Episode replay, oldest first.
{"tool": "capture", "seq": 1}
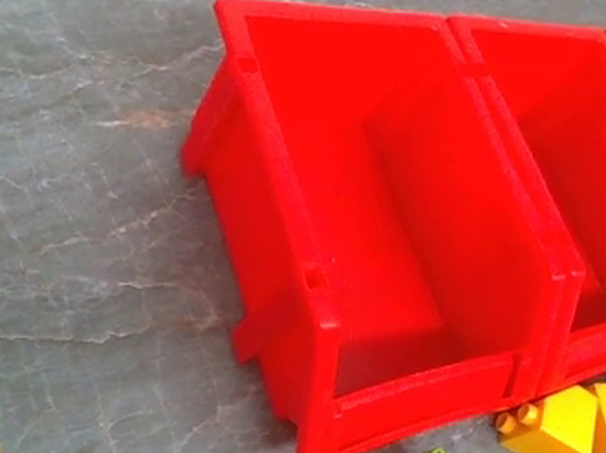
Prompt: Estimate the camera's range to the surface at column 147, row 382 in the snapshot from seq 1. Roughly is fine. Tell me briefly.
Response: 11 in, roughly.

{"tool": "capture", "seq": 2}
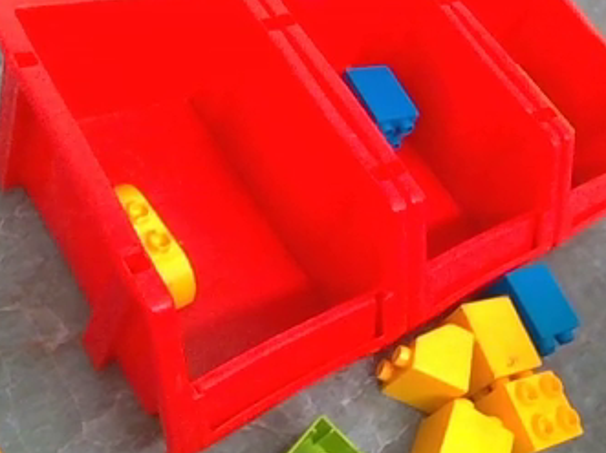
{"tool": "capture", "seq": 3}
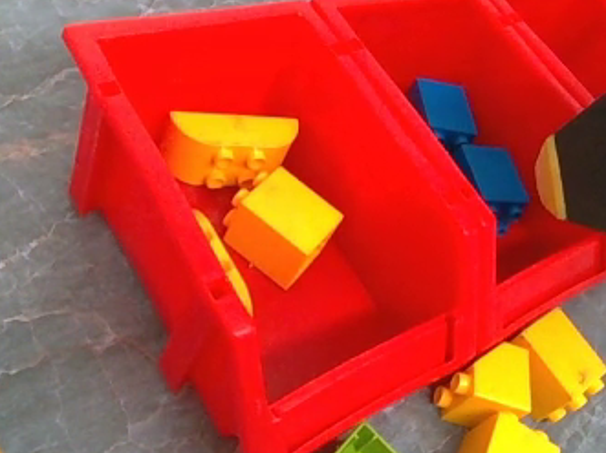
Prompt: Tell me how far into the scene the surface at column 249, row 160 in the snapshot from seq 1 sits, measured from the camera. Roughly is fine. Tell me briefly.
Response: Roughly 11 in from the viewpoint.

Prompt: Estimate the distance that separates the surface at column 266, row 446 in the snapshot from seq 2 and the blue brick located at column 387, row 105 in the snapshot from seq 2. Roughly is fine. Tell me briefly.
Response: About 8 in apart.

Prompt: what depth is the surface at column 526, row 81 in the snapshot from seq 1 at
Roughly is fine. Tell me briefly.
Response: About 16 in.

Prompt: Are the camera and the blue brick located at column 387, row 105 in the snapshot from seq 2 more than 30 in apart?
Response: No.

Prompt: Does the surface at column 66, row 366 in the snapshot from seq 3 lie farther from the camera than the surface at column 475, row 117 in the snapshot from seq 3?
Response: No.

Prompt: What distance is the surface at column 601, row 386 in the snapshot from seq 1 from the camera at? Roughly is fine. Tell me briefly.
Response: Around 13 in.

